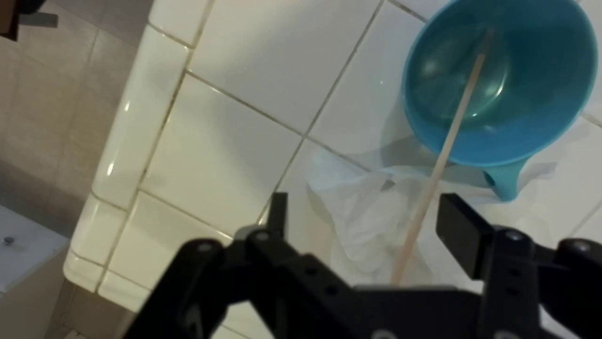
In terms of distance to the camera, between point [377, 294] and point [561, 64] the larger belongs to point [561, 64].
Of the two, the slender stick at [440, 165] and point [238, 177], the farther is point [238, 177].
In this photo, of point [487, 99] and the light-blue cup at [531, 127], the one closer to the camera is the light-blue cup at [531, 127].
The distance between the lens and point [220, 185] is 29 centimeters.
From the lens, point [155, 170] is about 29 centimeters away.
